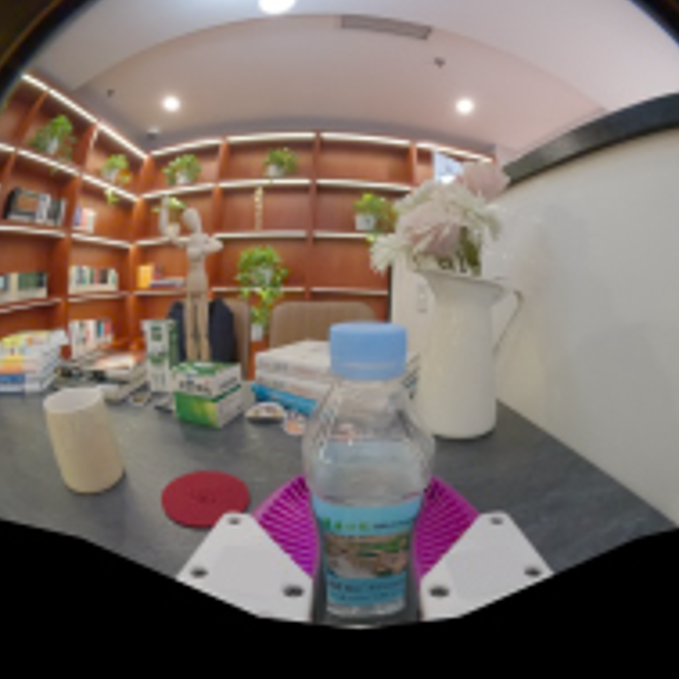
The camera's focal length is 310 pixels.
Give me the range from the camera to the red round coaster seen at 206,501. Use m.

0.236 metres.

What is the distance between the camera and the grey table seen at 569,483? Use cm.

23.4 centimetres.

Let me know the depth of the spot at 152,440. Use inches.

13.3 inches.

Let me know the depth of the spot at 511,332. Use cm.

47.1 centimetres.

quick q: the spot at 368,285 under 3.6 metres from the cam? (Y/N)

Y.

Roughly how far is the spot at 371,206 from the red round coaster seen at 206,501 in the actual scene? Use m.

2.244 metres.

